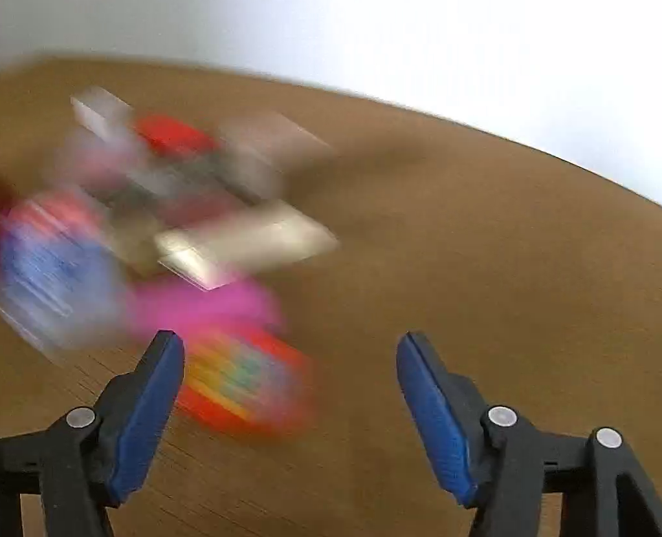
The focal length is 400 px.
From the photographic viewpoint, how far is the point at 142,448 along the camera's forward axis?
7.5 cm

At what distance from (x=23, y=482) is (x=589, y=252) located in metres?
0.387

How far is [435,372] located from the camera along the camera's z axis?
95 millimetres

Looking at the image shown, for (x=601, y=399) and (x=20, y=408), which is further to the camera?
(x=601, y=399)

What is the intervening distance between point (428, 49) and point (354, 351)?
0.993ft

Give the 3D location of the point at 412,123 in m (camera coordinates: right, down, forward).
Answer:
(0.089, -0.152, 0.401)

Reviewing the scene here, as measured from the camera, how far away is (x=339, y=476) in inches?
7.03

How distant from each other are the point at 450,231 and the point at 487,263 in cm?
4.0

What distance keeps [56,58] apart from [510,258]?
2.455 feet

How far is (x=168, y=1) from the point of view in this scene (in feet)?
1.301

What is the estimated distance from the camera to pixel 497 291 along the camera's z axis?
26.6 cm

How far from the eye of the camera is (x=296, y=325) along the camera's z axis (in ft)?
0.766

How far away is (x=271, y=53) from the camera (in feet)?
1.352

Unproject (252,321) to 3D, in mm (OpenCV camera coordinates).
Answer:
(-40, 28, 201)

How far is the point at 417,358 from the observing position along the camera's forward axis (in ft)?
0.333

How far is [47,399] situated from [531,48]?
470mm

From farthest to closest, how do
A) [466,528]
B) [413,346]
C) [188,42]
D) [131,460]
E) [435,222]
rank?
[188,42] → [435,222] → [466,528] → [413,346] → [131,460]

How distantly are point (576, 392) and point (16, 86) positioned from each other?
0.772m

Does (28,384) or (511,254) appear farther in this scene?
(511,254)

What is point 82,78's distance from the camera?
17.49 inches

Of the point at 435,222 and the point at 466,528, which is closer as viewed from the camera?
the point at 466,528

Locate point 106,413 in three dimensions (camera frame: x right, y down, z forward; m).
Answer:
(-0.048, 0.033, 0.073)

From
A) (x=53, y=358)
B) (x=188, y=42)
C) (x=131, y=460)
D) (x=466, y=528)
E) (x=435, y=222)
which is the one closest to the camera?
(x=131, y=460)
